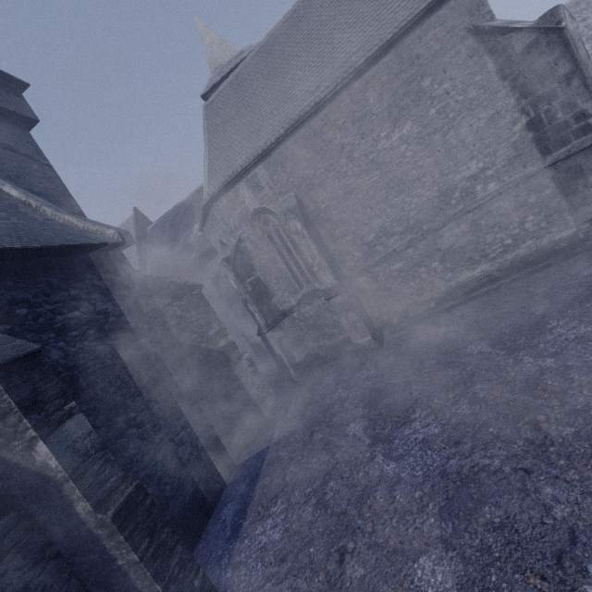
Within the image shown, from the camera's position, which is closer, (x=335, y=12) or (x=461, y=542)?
(x=461, y=542)

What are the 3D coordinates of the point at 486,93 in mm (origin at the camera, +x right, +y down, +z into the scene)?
(5153, -5479, 8023)

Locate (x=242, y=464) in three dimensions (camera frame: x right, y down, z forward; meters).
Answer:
(-1.45, 4.59, 8.05)

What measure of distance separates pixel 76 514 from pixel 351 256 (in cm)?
924

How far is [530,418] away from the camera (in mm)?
4422

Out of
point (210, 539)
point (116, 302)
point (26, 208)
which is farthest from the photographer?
point (26, 208)

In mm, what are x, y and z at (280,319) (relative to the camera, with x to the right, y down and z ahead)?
(-591, 913, 11453)

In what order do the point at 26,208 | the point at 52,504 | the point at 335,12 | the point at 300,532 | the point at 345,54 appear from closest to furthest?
the point at 52,504, the point at 300,532, the point at 26,208, the point at 345,54, the point at 335,12

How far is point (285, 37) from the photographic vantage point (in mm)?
11344

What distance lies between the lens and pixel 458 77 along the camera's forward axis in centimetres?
811

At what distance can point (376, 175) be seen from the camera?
9.47 meters

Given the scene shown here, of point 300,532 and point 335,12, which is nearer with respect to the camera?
point 300,532

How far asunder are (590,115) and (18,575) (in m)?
13.5

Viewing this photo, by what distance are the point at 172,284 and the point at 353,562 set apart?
7388mm

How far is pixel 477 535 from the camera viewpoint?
136 inches

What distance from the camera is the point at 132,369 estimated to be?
697 centimetres

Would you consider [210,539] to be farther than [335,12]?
No

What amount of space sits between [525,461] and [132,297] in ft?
29.2

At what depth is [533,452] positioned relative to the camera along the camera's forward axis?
395 cm

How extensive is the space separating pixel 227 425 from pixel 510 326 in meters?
7.83

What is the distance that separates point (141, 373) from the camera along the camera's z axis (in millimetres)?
7137

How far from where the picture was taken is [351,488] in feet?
16.9

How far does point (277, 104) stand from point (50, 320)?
974cm
